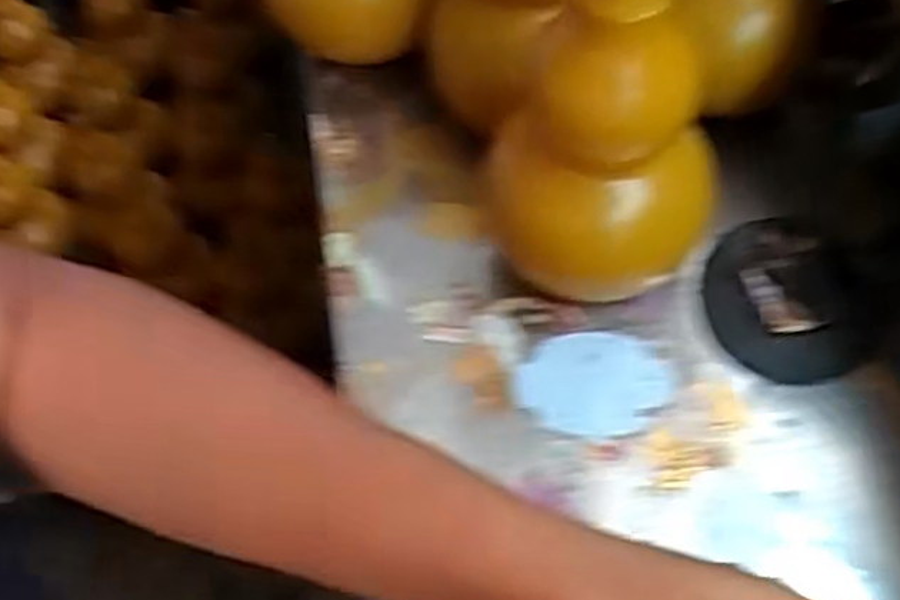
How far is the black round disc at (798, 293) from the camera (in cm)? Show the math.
Edges: (701, 304), (870, 304)
Physical size ≈ 8.2 cm
Apparent size = 870 - 701 = 169 px
Focal length ≈ 1010 px
Distance from the camera = focal length · physical size / apparent size = 1010 · 8.2 / 169 = 49.0 cm
